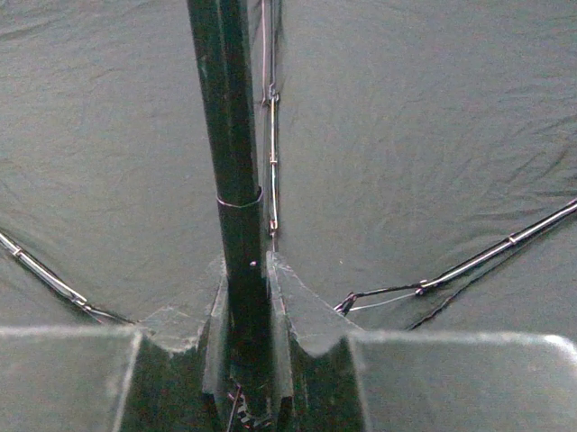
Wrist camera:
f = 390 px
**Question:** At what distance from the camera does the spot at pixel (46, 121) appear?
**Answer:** Somewhere near 381mm.

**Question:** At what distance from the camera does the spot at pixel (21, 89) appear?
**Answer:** Somewhere near 382mm.

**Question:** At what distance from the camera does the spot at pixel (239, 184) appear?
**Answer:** Somewhere near 87mm.

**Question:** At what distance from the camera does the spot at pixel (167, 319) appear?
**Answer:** Somewhere near 83mm.

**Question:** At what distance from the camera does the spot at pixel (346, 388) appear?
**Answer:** Somewhere near 39mm.

